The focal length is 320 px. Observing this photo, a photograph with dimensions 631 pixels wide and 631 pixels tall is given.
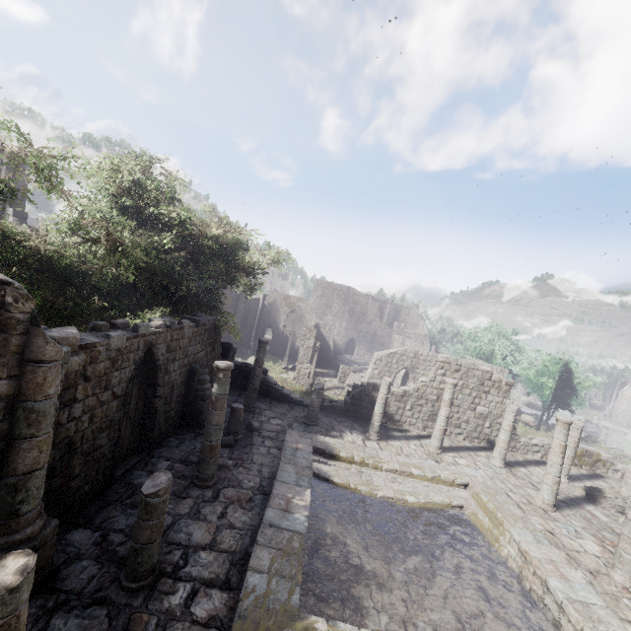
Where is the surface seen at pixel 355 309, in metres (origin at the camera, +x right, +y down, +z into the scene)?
(6.47, -1.04, 51.09)

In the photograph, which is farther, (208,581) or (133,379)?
(133,379)

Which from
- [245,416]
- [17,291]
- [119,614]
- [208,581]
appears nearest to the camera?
[17,291]

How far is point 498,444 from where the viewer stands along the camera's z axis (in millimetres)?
17000

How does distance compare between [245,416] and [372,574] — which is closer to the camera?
[372,574]

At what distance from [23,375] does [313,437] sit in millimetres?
11692

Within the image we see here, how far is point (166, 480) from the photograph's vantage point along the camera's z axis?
6.67 metres

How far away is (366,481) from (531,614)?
6.13 metres

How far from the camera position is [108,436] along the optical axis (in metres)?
8.67

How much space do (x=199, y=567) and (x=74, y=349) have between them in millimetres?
5672

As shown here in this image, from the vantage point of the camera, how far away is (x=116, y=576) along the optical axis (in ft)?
21.9

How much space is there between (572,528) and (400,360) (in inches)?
766

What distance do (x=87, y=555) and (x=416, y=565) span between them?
8503 mm

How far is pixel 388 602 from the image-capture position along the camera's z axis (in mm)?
7734

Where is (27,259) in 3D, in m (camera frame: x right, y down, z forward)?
(-10.70, -2.07, 11.70)

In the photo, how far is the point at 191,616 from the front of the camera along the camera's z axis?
6203mm

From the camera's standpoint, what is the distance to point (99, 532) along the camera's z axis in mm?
7625

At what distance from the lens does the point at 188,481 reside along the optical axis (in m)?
10.1

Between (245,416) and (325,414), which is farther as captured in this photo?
(325,414)

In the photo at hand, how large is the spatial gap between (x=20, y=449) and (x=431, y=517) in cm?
1236

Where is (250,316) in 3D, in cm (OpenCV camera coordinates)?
(-991, 23, 4841)

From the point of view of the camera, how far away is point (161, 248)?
1340 centimetres

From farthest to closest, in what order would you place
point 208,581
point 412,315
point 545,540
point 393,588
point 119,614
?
point 412,315, point 545,540, point 393,588, point 208,581, point 119,614
